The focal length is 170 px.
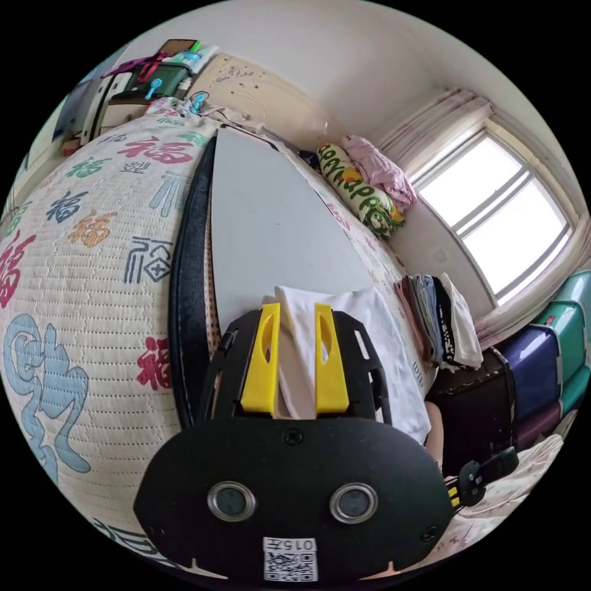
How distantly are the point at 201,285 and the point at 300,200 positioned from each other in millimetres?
840

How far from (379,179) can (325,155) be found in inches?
45.92

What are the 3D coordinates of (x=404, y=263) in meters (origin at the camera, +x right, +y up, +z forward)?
(1.806, 0.646, 2.546)

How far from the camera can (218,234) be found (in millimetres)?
405

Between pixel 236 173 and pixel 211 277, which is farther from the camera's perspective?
pixel 236 173

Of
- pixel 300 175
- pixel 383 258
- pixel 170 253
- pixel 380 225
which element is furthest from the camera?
pixel 380 225

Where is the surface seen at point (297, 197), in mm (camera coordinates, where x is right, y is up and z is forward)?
(0, 607, 899)

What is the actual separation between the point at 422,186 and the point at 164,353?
13.959ft

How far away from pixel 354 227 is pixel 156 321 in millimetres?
1740

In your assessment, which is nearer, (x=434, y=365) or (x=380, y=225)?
(x=434, y=365)

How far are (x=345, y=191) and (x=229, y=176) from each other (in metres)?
2.06

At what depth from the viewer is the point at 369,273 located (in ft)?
3.13

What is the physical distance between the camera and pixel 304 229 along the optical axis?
0.72 m

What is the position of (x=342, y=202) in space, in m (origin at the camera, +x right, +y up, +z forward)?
(0.618, 1.350, 2.087)

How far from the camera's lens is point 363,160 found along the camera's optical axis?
1.93 m

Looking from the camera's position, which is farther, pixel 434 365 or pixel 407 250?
pixel 407 250

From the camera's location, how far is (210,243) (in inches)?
15.13

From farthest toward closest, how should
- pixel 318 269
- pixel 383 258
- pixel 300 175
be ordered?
1. pixel 383 258
2. pixel 300 175
3. pixel 318 269

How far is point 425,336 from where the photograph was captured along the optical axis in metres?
1.07

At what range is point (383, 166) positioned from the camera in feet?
5.79

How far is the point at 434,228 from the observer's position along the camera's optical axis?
2075mm

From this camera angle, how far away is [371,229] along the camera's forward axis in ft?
7.70

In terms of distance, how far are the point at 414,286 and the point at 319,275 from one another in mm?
1105
